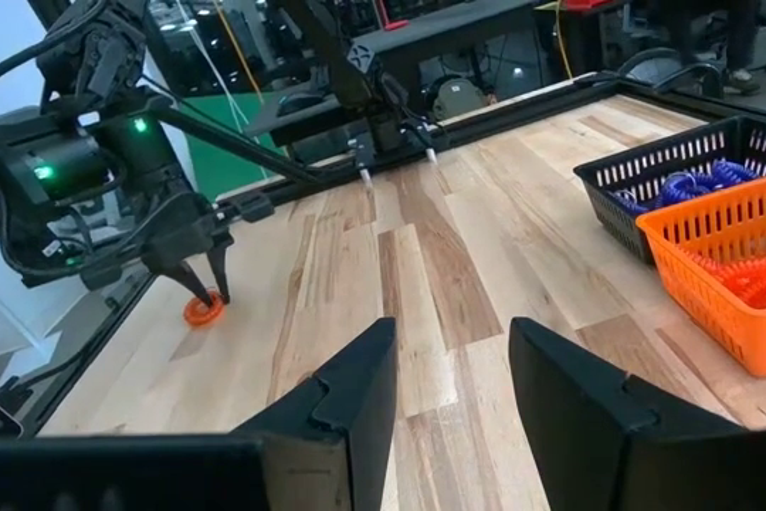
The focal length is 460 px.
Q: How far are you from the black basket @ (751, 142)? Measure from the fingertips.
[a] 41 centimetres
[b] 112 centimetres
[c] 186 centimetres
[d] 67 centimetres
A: [a]
